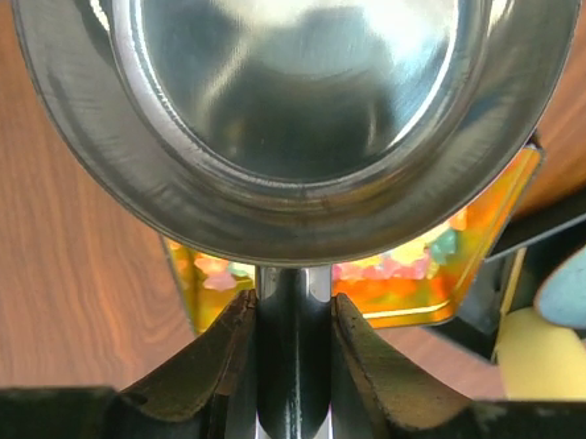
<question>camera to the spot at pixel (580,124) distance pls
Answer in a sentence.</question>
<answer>Its depth is about 0.290 m.</answer>
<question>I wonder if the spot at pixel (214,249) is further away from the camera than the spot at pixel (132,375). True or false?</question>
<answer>False</answer>
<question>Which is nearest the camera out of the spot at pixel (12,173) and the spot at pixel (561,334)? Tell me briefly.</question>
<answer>The spot at pixel (12,173), I think.</answer>
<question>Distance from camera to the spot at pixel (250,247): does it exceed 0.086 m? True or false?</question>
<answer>True</answer>
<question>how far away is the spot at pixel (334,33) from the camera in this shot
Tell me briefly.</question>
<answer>Around 0.116 m.</answer>
